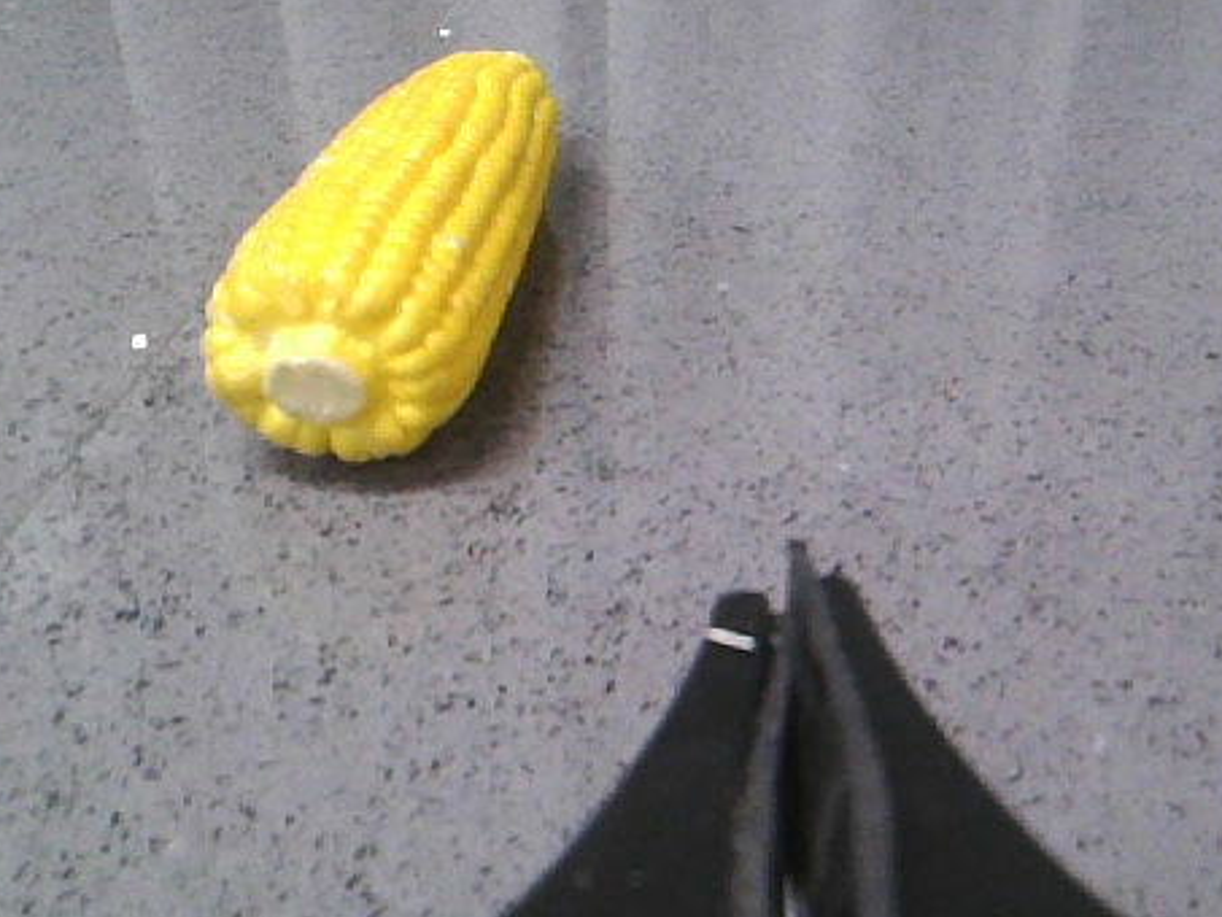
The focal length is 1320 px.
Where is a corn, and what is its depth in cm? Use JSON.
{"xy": [360, 300], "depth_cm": 23.5}
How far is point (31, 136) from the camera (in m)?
0.395
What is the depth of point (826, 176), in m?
0.399
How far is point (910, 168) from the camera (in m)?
0.406
